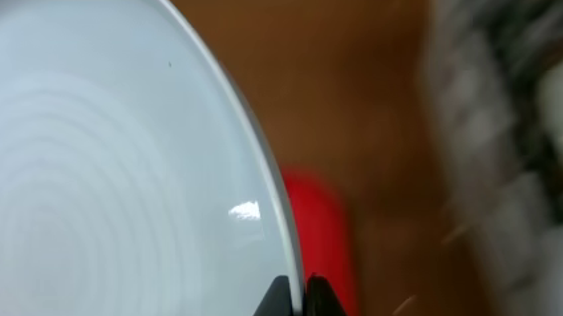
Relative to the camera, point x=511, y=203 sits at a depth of 24.6cm.
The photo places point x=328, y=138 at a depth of 35.7cm.
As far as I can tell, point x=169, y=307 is 13.6cm from the camera.
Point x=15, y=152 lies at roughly 15.2cm from the camera.
